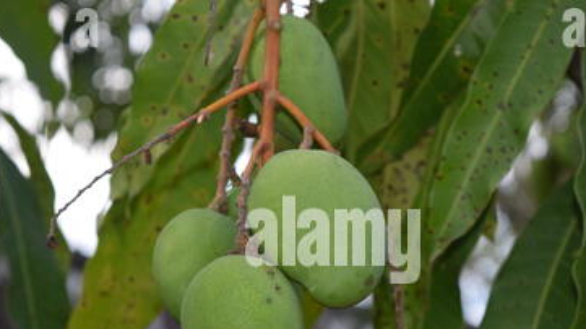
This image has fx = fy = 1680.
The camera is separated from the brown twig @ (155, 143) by 81.0 cm.
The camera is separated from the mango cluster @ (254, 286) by 75.3 cm.
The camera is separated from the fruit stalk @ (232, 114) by 84.6 cm.
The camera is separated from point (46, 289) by 124.4 cm.
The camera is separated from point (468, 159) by 97.1 cm.
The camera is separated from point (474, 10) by 105.5 cm.
